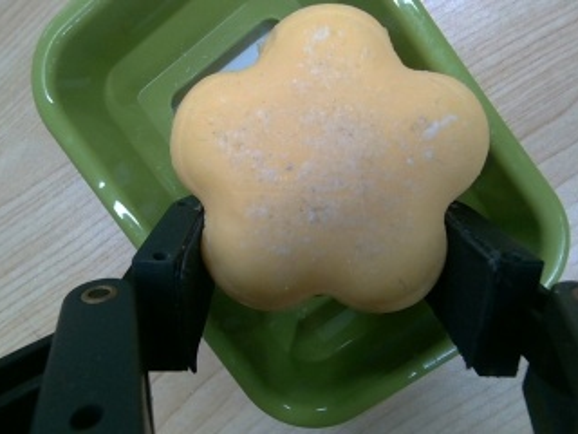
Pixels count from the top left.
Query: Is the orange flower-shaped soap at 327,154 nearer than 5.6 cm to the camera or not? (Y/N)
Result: N
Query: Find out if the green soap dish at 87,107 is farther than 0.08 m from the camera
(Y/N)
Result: Y
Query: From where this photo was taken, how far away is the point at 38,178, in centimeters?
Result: 13.9 cm
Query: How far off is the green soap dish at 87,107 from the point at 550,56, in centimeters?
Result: 13.8 cm
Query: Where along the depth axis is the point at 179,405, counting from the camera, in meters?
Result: 0.145 m
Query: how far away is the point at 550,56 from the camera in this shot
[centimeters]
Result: 12.2 cm
